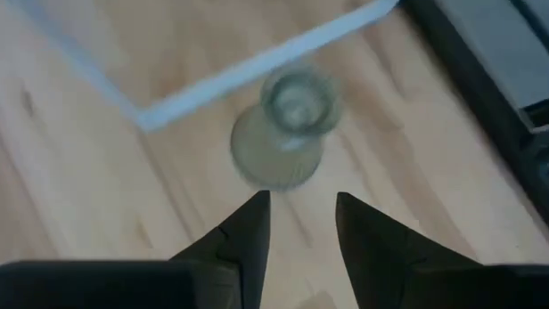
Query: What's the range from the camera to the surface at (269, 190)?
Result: 21.0 cm
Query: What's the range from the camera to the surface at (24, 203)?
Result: 18.7 cm
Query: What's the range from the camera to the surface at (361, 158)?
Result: 22.5 cm
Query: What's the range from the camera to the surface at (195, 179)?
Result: 20.4 cm
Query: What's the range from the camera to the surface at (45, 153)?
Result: 19.4 cm
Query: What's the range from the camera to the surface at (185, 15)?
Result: 22.7 cm
